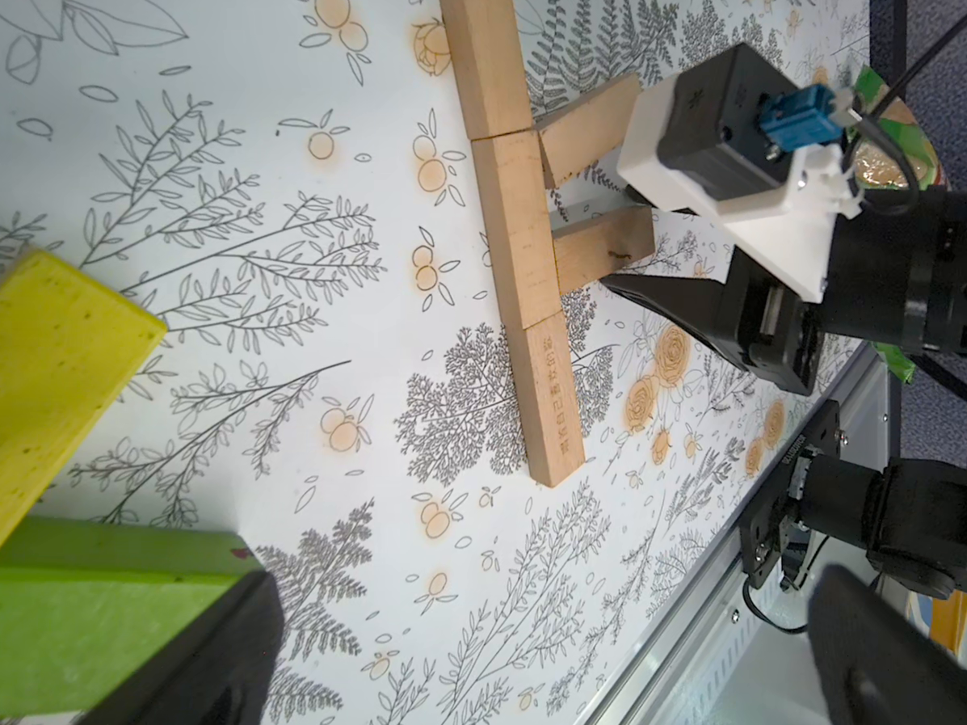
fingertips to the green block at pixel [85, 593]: 105 millimeters
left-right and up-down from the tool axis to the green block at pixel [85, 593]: left: 101 millimeters; down: 24 millimeters
